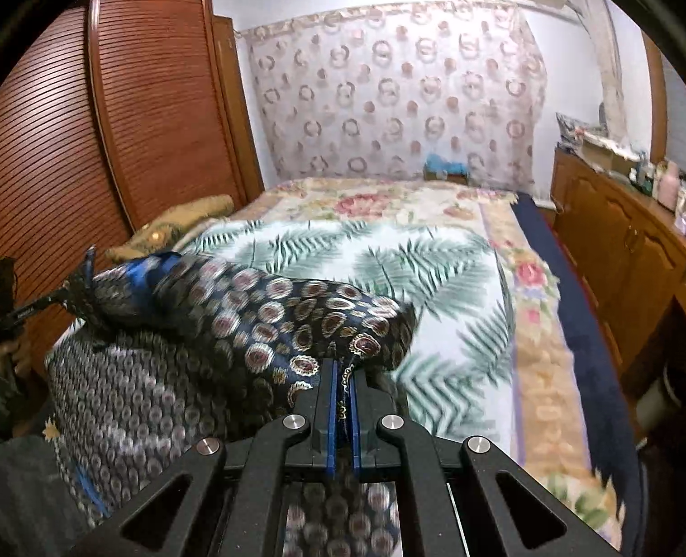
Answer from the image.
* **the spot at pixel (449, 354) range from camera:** 0.22 m.
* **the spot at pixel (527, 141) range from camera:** 1.50 m.
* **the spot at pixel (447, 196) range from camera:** 1.20 m.
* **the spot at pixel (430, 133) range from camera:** 1.76 m.
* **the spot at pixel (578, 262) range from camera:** 1.25 m.
